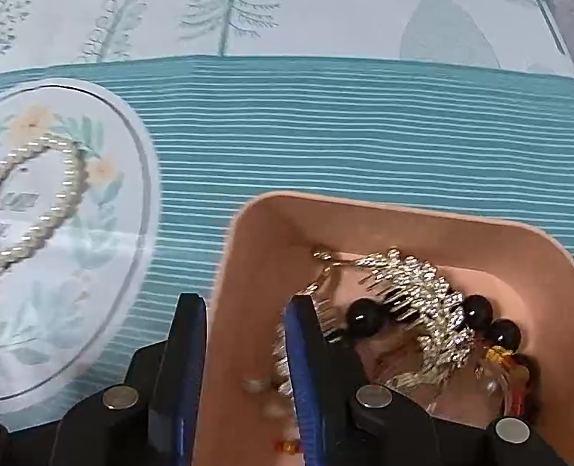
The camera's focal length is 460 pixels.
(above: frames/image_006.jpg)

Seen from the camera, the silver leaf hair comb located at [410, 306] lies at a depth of 16.7 cm.
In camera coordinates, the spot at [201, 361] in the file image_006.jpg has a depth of 9.9 cm.
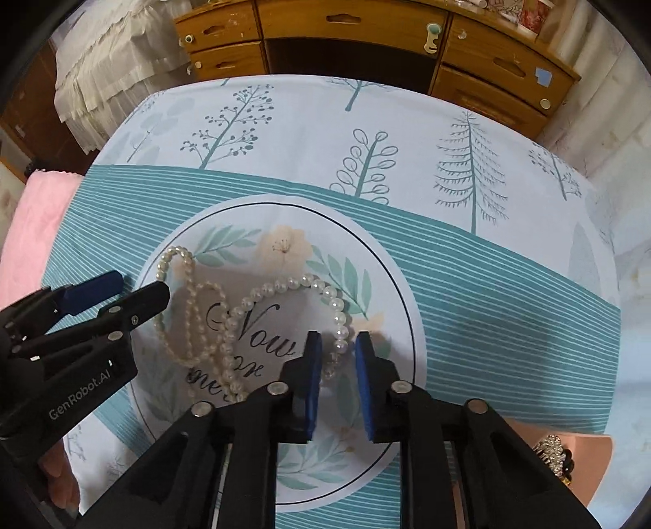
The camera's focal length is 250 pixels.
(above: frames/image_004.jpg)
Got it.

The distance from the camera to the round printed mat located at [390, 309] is 13.7 cm.
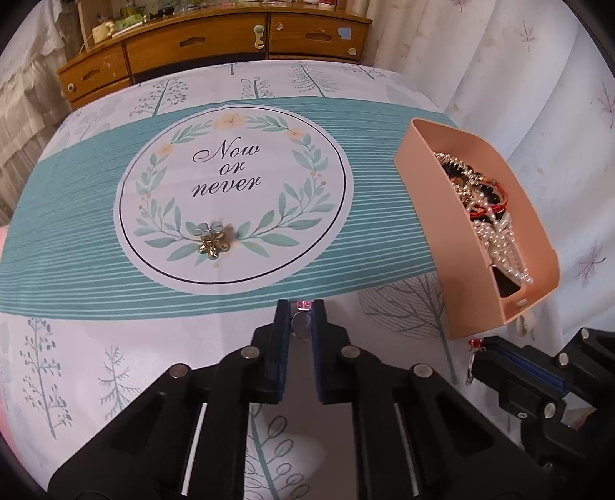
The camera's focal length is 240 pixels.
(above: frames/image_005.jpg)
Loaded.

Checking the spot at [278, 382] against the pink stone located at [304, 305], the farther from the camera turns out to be the pink stone located at [304, 305].
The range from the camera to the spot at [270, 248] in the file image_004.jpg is 14.8 cm.
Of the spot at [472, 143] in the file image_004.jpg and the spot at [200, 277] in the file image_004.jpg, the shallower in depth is the spot at [200, 277] in the file image_004.jpg.
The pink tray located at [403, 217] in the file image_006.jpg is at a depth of 15.7 cm.
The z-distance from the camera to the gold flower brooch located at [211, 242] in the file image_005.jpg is 14.5 cm.
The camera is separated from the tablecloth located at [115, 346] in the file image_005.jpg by 10.6 cm.
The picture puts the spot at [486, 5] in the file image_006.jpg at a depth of 25.7 cm.
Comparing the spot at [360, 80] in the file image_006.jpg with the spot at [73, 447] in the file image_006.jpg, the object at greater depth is the spot at [360, 80] in the file image_006.jpg.
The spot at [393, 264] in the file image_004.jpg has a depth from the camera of 14.4 cm.
